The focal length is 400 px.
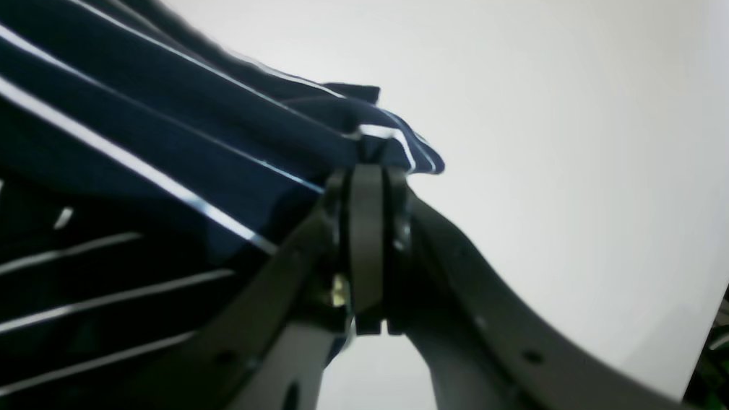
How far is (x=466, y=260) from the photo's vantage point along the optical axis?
0.254ft

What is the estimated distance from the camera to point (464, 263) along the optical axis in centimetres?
7.7

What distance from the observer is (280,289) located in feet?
0.24

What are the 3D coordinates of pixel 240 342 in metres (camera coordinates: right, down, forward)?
(-0.019, 0.021, 0.061)

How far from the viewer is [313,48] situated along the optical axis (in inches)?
8.47

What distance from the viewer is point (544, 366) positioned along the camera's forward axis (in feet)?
0.17

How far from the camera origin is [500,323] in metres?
0.06

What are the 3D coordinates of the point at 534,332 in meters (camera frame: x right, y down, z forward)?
(0.027, 0.020, 0.059)

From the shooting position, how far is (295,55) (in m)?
0.21

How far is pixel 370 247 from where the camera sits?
0.314 feet

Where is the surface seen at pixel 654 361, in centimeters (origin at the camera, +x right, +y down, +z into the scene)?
(28.8, 15.6, 36.2)

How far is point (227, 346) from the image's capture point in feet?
0.20
